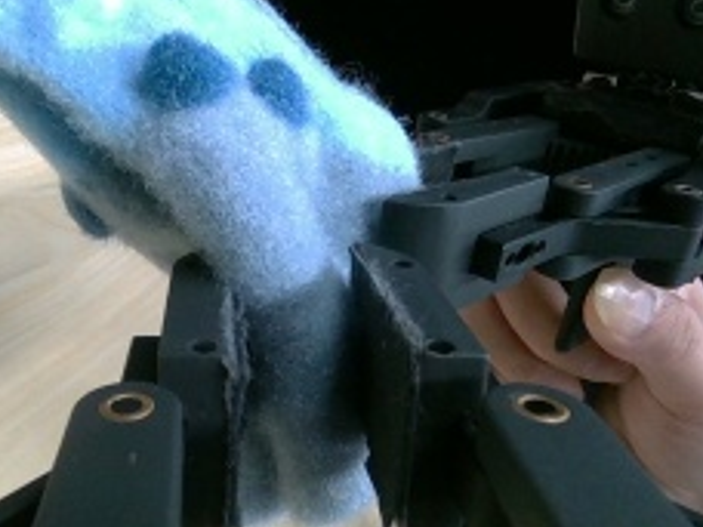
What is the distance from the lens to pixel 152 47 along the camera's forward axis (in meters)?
0.083

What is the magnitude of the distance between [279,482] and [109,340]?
19.1 cm

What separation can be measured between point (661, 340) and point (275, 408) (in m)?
0.127

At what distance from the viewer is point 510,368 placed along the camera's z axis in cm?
22.0

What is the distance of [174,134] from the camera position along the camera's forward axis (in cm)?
7.9

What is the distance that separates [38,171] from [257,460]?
0.224 meters

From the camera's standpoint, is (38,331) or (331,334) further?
(38,331)

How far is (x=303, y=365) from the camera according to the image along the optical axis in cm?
8.7

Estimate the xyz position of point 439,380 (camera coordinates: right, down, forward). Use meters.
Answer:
(0.008, 0.011, 0.067)

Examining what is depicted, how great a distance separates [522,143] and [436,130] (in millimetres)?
25

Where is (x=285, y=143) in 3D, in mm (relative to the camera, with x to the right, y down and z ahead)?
(-9, -16, 89)

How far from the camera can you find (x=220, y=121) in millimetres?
81

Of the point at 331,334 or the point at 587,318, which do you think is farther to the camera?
the point at 587,318

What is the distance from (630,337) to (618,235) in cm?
3.8

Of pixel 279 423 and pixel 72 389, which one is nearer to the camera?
pixel 279 423

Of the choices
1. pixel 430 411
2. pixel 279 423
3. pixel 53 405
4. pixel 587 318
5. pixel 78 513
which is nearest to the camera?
pixel 78 513

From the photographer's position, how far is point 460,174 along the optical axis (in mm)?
181

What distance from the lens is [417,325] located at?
0.073m

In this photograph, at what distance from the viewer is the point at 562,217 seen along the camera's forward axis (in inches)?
5.81

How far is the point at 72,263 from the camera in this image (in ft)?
0.858

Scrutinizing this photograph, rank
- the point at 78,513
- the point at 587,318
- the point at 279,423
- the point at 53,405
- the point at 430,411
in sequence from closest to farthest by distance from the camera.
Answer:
1. the point at 78,513
2. the point at 430,411
3. the point at 279,423
4. the point at 587,318
5. the point at 53,405

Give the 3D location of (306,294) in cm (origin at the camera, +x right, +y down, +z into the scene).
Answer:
(-0.6, 0.4, 8.7)

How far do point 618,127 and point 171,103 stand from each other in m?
0.145
